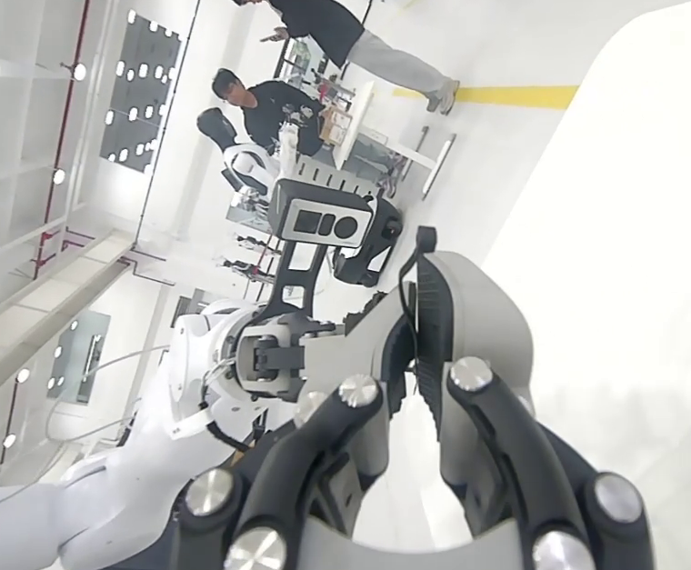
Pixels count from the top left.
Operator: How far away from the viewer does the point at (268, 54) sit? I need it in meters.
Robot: 6.035 m
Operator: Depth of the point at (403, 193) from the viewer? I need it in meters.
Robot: 3.174 m
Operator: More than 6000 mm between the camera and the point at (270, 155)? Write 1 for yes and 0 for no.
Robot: 0
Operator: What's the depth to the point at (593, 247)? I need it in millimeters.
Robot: 344 mm
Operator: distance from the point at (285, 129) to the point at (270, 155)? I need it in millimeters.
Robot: 279 mm
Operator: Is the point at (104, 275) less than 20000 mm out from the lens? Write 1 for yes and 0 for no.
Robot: 1
